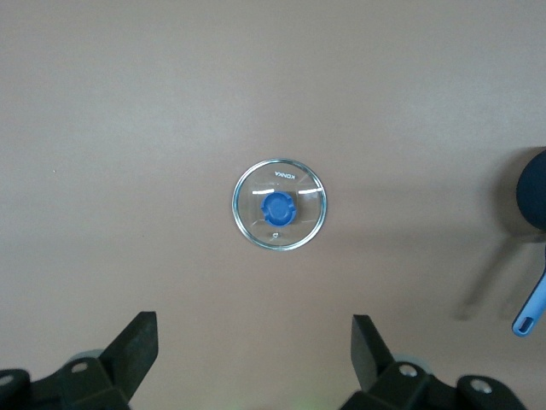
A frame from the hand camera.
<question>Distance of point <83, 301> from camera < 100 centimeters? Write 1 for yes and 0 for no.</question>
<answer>1</answer>
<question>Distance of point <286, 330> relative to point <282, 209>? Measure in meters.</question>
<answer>0.260 meters</answer>
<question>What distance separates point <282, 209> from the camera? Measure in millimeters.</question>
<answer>563 millimeters</answer>
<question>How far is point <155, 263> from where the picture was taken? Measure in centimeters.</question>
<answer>64.5 centimeters</answer>
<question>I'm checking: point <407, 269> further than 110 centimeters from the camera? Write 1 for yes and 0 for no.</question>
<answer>0</answer>
